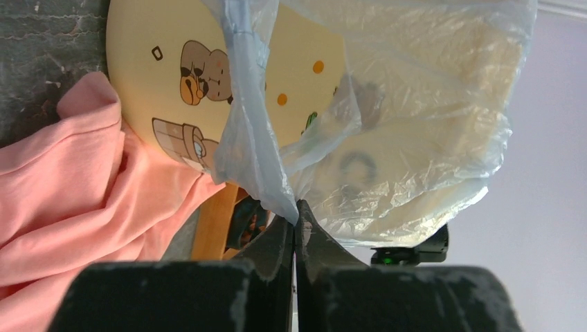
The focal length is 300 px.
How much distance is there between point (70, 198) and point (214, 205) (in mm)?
245

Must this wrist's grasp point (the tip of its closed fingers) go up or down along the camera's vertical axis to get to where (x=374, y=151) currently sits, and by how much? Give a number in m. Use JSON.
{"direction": "up", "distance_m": 0.028}

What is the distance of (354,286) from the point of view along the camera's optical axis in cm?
3.1

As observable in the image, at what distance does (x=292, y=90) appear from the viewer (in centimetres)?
17.0

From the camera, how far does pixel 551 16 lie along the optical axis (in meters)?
0.714

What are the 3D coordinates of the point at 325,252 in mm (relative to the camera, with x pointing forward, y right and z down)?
(81, 7, 23)

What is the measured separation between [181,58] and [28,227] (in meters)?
0.137

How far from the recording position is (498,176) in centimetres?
77.0

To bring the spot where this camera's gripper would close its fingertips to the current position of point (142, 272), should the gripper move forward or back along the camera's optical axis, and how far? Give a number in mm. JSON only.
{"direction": "back", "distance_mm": 117}

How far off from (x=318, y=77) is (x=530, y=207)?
851 mm

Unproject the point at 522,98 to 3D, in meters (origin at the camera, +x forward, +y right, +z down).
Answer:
(0.743, 0.562, -0.172)

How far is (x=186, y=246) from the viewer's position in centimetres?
43.3

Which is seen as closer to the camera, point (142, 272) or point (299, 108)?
point (142, 272)

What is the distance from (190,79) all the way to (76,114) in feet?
0.231

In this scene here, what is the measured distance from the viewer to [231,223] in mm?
437

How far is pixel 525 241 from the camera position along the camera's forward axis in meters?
0.773

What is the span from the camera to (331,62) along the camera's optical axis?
0.166 m

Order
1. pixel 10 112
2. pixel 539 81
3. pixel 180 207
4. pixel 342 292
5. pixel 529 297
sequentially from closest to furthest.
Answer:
pixel 342 292
pixel 10 112
pixel 180 207
pixel 539 81
pixel 529 297

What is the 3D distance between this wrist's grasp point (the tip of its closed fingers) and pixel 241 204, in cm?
31.4

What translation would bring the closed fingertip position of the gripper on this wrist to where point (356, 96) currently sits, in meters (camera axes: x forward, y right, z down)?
(0.021, 0.035, -0.059)

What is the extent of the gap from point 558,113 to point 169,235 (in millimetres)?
908

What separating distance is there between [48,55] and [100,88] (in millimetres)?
31

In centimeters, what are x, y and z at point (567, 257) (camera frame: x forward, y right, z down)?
(76.1, 69.2, 23.3)

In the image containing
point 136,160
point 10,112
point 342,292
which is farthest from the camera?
point 136,160

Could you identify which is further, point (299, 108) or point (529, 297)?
point (529, 297)

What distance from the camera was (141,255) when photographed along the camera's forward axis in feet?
0.963

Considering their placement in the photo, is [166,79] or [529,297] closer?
[166,79]
